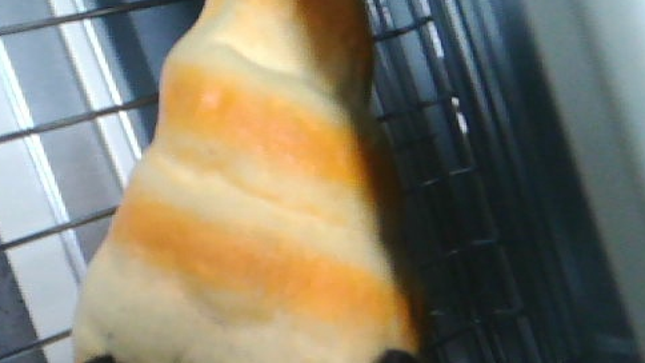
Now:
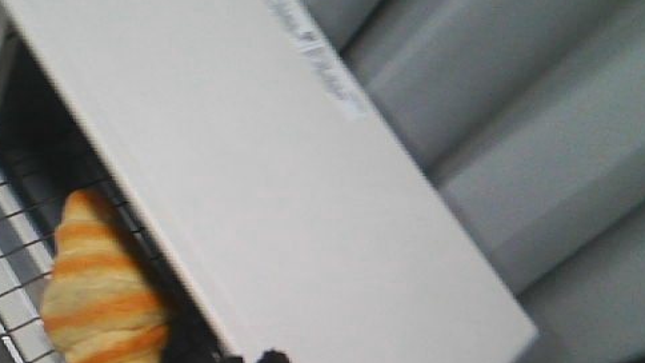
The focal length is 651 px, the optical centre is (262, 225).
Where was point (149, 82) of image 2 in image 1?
out of view
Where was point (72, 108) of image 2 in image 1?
out of view
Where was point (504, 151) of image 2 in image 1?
out of view
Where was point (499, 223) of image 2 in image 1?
out of view
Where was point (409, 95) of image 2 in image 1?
out of view
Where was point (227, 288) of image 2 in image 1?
out of view
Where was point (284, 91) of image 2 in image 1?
out of view
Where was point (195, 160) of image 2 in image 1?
out of view
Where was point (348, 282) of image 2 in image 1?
out of view
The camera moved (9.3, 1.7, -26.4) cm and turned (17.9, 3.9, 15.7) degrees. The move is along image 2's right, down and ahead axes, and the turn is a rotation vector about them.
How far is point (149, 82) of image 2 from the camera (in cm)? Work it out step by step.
Match in image 1: out of view, so can't triangulate
Estimated depth ≈ 35.2 cm
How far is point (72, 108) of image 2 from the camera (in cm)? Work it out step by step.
Match in image 1: out of view, so can't triangulate
Estimated depth ≈ 32.3 cm
